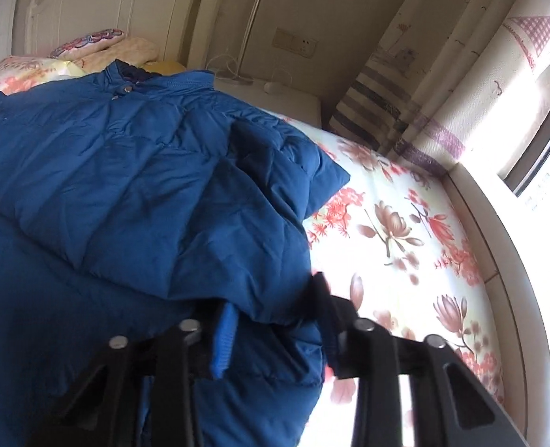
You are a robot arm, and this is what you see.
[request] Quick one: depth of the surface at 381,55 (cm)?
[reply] 56.7 centimetres
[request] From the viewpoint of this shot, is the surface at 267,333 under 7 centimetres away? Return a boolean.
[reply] false
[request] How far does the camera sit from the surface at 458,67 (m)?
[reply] 0.254 metres
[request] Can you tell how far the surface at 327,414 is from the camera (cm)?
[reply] 10.9 centimetres
